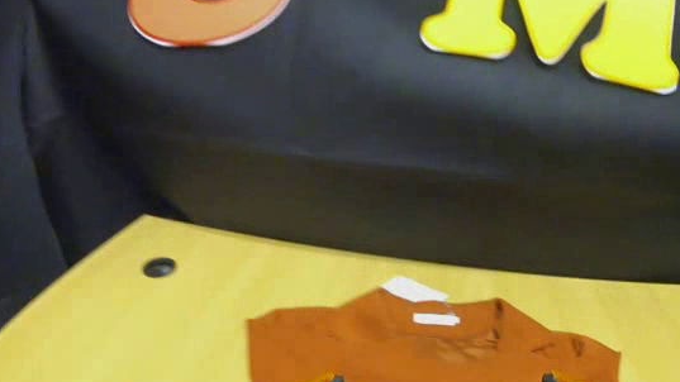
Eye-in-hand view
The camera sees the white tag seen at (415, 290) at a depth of 54 cm.
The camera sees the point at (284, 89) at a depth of 52 cm.
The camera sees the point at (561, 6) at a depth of 40 cm.
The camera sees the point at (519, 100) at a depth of 46 cm.
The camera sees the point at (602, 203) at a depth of 48 cm.
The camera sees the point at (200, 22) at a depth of 50 cm.
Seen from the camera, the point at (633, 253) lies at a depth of 50 cm.
